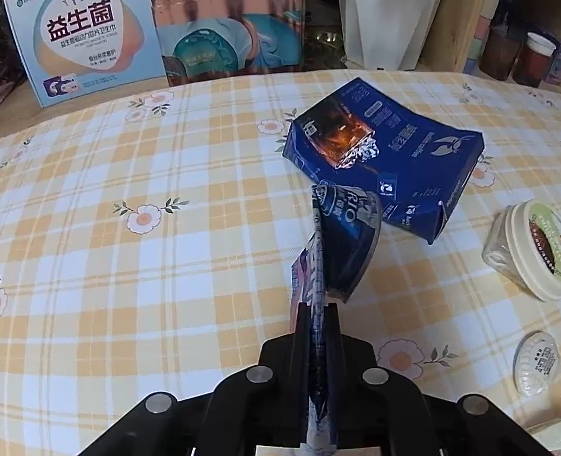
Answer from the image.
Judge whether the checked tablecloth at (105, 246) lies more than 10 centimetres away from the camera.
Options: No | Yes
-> Yes
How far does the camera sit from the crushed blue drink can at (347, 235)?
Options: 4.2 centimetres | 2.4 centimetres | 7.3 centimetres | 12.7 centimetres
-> 12.7 centimetres
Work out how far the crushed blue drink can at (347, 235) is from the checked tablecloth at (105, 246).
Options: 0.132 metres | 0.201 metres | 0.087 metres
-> 0.201 metres
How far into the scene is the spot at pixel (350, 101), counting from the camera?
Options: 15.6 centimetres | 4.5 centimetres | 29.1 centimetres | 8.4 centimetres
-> 29.1 centimetres
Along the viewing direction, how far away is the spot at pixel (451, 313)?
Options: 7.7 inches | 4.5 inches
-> 7.7 inches
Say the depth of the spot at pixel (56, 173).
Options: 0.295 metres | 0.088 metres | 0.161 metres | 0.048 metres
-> 0.295 metres
